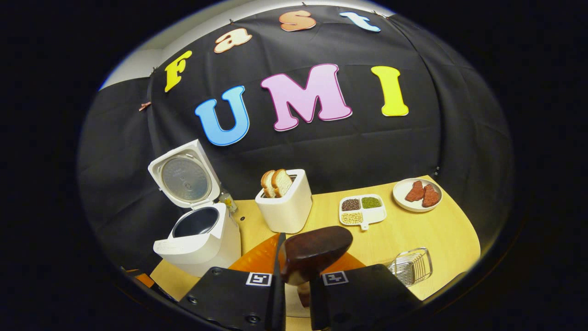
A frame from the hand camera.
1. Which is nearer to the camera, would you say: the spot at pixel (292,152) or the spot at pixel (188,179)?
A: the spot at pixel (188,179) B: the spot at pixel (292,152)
A
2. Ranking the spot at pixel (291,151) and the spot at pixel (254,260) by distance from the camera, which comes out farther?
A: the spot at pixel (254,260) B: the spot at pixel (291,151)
B
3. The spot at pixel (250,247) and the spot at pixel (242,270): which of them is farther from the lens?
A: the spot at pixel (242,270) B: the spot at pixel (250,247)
B
